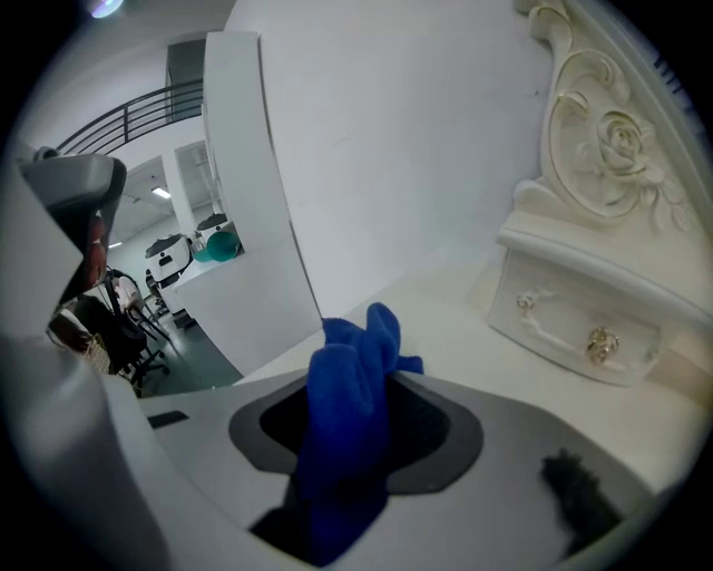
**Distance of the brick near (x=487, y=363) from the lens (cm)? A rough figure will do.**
I can't see the brick here.

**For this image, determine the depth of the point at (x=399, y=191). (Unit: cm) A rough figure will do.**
Roughly 29 centimetres.

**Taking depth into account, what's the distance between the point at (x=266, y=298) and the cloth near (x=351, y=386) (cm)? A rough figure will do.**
Roughly 84 centimetres.

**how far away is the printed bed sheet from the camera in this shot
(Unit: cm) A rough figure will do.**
I can't spot any printed bed sheet.

